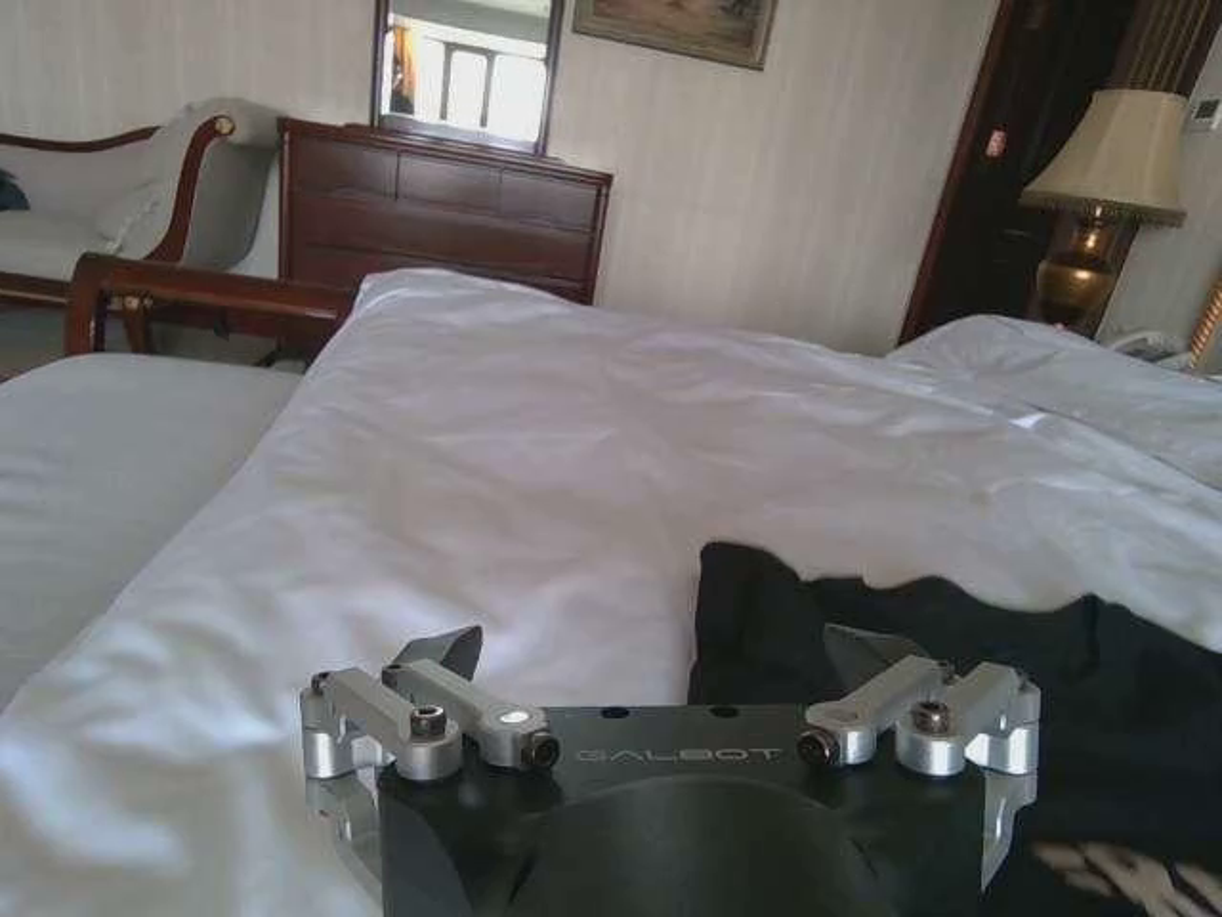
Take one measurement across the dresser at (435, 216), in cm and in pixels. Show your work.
True size ≈ 113.4 cm
Endpoints: (282, 199), (601, 235)
Size in the image = √((601 − 282)² + (235 − 199)²) = 321 px
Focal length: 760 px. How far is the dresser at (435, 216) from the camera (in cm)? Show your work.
Distance from the camera = focal length × true size ÷ size in the image = 760 × 113.4 ÷ 321 = 268.5 cm
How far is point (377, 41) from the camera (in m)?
2.84
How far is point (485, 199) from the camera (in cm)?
271.7
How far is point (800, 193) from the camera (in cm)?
333.2
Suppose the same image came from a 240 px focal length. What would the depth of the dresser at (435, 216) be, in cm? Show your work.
Distance from the camera = focal length × true size ÷ size in the image = 240 × 113.4 ÷ 321 = 84.8 cm
